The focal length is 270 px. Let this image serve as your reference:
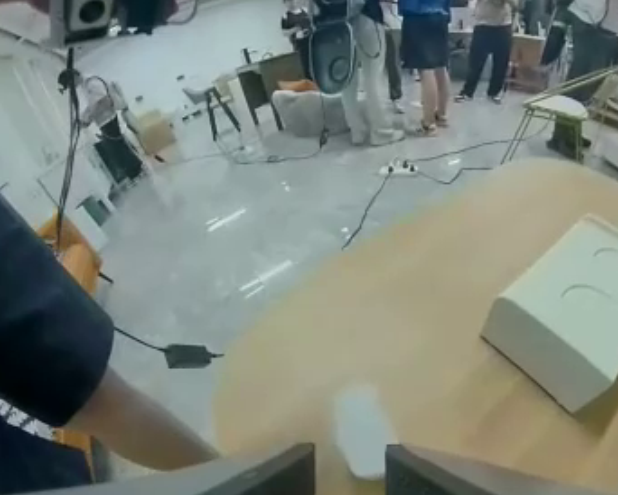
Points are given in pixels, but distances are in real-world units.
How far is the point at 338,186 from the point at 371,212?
0.373 meters

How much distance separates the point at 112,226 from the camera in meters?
2.513

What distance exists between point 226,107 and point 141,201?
1737mm

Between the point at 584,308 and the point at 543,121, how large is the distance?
111.50 inches

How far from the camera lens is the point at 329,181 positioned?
175.6cm

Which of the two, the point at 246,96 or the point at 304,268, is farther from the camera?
the point at 246,96

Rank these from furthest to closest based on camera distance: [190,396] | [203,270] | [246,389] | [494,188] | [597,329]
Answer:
[203,270] → [190,396] → [494,188] → [246,389] → [597,329]

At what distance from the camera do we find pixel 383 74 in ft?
5.788

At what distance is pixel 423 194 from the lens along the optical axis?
1396 millimetres

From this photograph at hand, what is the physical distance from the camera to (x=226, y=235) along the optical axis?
1.614m

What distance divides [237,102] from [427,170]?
134.46 inches

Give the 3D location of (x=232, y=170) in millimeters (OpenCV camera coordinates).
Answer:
(-672, -680, 2443)

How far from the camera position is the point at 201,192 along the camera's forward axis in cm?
228.3

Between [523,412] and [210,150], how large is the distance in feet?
11.748

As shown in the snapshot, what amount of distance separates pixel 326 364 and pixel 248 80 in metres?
3.605

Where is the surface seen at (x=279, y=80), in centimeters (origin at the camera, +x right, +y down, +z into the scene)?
(-34.4, -176.6, 281.6)

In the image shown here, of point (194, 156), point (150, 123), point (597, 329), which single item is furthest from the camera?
point (150, 123)

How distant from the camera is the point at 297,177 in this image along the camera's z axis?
1.929 metres

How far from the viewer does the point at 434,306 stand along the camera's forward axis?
33.5 cm

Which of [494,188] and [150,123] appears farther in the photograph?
[150,123]

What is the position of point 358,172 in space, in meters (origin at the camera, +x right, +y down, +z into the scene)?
(0.309, -0.489, 1.763)

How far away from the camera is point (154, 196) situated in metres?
2.696

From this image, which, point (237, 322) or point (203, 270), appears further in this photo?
point (203, 270)
